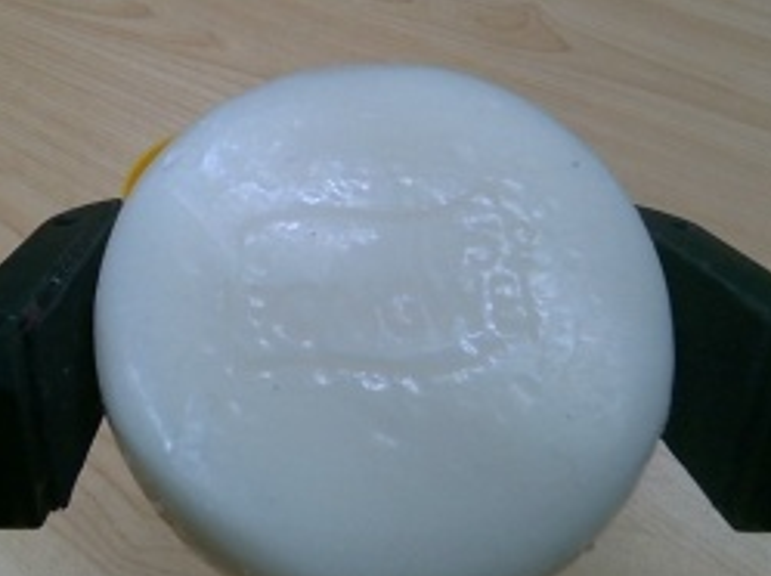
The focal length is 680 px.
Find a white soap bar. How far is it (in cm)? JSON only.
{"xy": [385, 320], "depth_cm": 7.0}
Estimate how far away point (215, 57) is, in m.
0.278
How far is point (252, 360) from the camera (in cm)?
6.9
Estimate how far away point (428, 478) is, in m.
0.064
